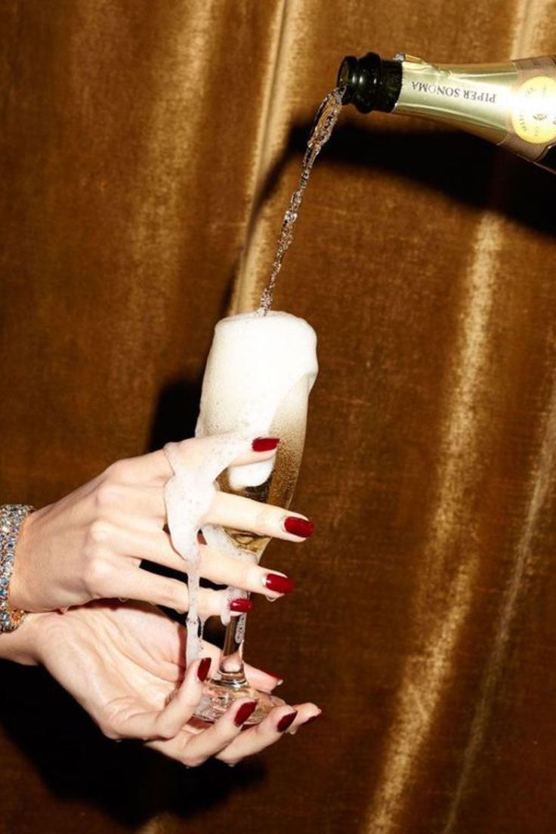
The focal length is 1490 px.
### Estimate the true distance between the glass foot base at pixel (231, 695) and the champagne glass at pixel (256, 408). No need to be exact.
0.17m

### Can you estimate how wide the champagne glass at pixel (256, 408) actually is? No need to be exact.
0.06m

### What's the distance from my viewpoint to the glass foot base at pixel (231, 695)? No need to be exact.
0.87m

